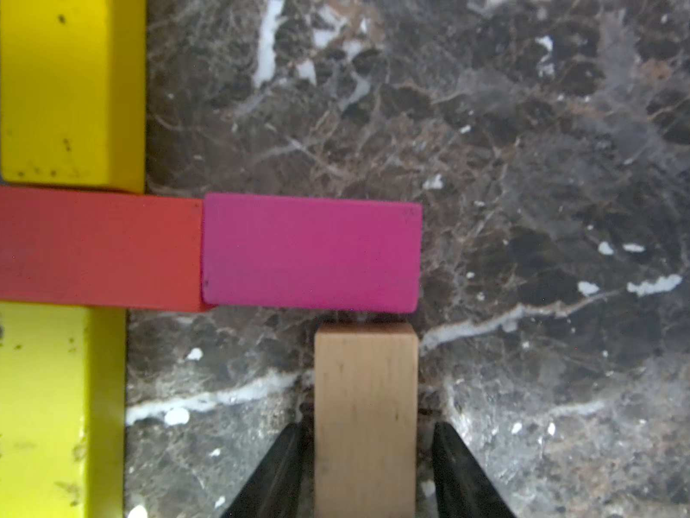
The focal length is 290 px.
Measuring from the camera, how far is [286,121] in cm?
9.6

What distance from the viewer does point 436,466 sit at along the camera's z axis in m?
0.09

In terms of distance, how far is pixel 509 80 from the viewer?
3.54 inches

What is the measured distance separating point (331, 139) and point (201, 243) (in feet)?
0.16

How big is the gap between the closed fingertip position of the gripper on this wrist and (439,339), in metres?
0.04

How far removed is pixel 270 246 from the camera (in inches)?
3.22

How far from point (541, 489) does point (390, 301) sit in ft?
0.27

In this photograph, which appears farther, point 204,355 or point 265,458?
point 204,355

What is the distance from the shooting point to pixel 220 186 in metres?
0.10

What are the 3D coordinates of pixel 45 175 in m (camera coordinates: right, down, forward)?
(-0.081, -0.021, 0.086)

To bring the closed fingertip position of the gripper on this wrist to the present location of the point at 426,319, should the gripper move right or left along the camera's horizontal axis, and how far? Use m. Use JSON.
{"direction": "right", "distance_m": 0.019}

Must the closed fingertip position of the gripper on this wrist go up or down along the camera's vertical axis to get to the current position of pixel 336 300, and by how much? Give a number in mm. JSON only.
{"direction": "up", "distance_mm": 42}

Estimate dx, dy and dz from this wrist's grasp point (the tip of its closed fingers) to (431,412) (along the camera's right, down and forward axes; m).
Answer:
(0.021, -0.005, 0.001)

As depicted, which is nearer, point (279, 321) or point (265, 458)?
point (265, 458)

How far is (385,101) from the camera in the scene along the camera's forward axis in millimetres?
93

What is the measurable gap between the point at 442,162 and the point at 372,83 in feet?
0.11

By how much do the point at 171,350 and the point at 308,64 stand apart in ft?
0.32

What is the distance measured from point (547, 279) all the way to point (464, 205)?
1.41 inches

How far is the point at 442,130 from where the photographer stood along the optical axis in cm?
9.2

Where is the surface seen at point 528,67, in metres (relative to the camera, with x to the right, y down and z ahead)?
(0.058, -0.057, 0.089)

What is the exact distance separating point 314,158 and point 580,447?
0.13m

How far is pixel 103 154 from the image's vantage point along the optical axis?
0.09 meters

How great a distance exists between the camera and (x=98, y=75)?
84 mm

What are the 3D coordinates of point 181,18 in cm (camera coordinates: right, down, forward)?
(-5.1, -7.0, 9.7)
